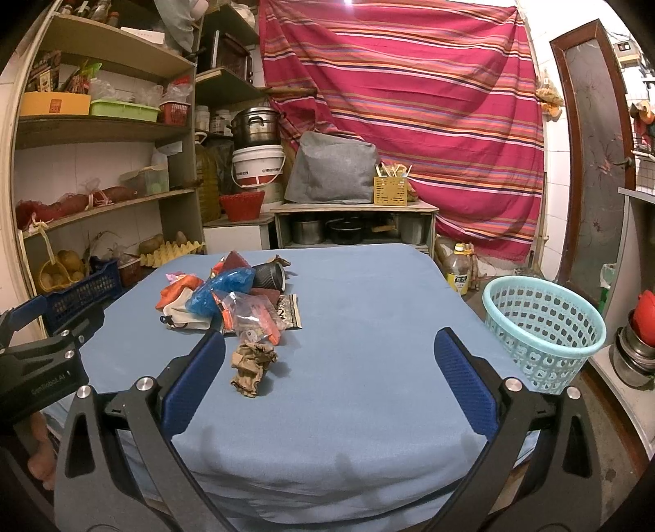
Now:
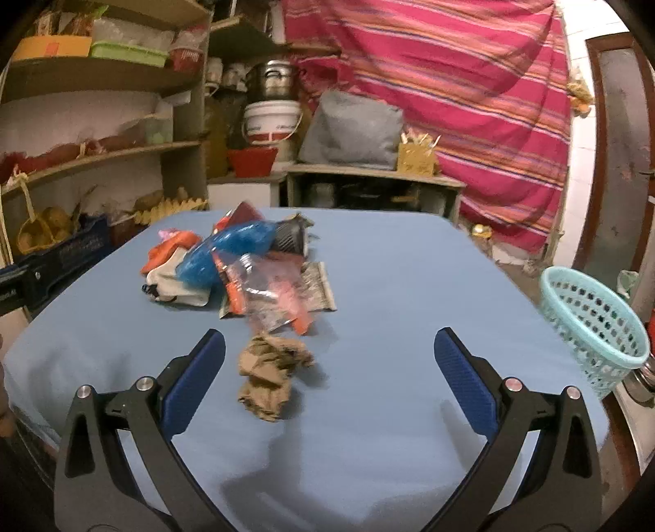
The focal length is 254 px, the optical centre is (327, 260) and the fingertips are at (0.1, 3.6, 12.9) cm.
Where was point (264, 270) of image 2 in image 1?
[248, 302]
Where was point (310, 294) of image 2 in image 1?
[283, 317]
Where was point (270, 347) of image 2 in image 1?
[251, 350]
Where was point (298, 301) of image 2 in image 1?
[272, 323]
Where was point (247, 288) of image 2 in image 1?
[237, 315]
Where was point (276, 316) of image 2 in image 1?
[257, 333]
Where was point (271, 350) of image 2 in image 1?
[252, 353]
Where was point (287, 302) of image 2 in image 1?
[265, 323]
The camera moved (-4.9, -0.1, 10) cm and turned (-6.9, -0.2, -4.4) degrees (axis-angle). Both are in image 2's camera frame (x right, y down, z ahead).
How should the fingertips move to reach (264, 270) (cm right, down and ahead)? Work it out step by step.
In image 1: (248, 302)
Lens distortion: too large to triangulate
Depth by eye: about 19.0 cm
Right of the camera = (x - centre x) * depth / focal length = (264 - 327) * 19.0 / 254 = -4.7 cm
Down from the camera = (y - centre y) * depth / focal length = (270 - 260) * 19.0 / 254 = 0.7 cm
Offset = (right, down, depth) - fingertips = (-4.7, 0.7, 19.0) - (0.1, 3.6, 12.9) = (-4.8, -2.9, 6.1) cm
Would closing now pinch that exact spot? no
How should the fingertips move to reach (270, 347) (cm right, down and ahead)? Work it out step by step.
In image 1: (251, 350)
Lens distortion: too large to triangulate
Depth by eye: about 17.5 cm
Right of the camera: about -4.2 cm
Down from the camera: about 6.4 cm
Offset = (right, down, depth) - fingertips = (-4.2, 6.4, 17.5) - (0.1, 3.6, 12.9) = (-4.3, 2.8, 4.6) cm
Would closing now pinch that exact spot? no
